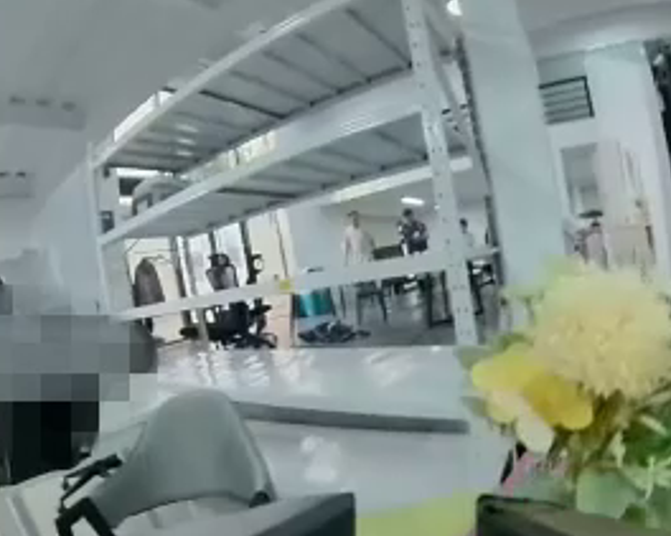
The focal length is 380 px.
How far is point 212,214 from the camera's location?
2.01 m

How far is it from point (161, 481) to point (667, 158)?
365.3 centimetres

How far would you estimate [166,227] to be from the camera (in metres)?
2.05

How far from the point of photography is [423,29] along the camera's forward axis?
0.95 m

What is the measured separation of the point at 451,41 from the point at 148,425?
1720 millimetres

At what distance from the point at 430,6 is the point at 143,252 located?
5.84 m

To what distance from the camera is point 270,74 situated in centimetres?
153.4

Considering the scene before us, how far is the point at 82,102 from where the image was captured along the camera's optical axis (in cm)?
316.6

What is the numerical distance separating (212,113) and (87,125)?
8.026 feet

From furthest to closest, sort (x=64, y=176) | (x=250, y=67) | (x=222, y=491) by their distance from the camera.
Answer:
1. (x=64, y=176)
2. (x=250, y=67)
3. (x=222, y=491)

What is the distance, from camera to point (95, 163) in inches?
80.51

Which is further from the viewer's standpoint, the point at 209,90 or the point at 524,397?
the point at 209,90

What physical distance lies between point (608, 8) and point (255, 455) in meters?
8.37

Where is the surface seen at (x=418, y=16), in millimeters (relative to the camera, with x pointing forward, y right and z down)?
(946, 199, -692)

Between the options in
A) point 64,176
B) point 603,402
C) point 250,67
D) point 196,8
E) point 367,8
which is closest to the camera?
point 603,402

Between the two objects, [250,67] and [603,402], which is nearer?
[603,402]

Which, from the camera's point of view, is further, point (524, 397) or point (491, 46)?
point (491, 46)

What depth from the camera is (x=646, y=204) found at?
283.5 centimetres

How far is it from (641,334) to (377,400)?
1052mm

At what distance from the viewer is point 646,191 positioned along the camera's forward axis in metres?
2.77

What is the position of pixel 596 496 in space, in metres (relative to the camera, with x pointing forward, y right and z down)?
(0.116, 0.103, 0.093)

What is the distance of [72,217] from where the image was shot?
4.97m

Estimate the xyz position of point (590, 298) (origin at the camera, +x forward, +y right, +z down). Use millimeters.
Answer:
(147, 114, 12)
